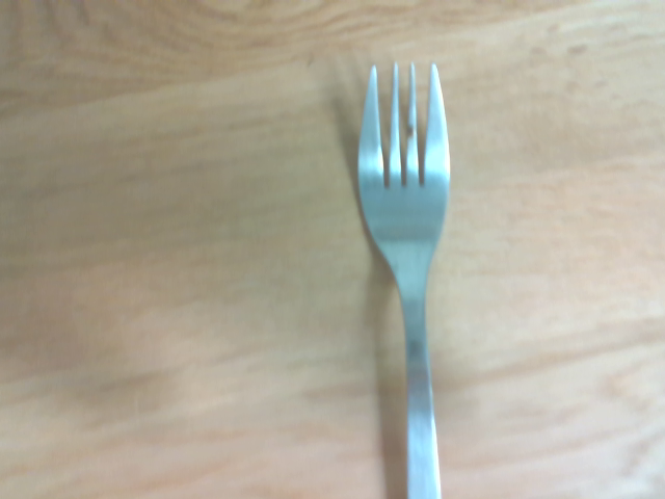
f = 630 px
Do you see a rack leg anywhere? no
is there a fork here yes
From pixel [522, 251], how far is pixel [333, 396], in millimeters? 73
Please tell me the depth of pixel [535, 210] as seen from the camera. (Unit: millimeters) 196
